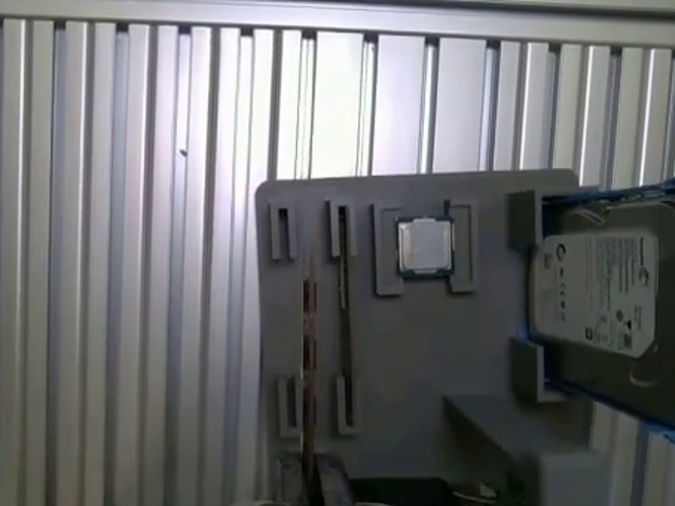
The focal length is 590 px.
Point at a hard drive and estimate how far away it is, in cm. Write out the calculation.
Position in the image: (632, 293)
Edge pixels: (634, 189), (634, 412)
Size in pixels = 412 - 189 = 223 px
Real size ≈ 10.4 cm
Distance = focal length × real size / size in pixels = 590 × 10.4 / 223 = 27.5 cm
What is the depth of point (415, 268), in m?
0.364
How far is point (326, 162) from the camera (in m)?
0.376
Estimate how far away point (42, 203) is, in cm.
37.7
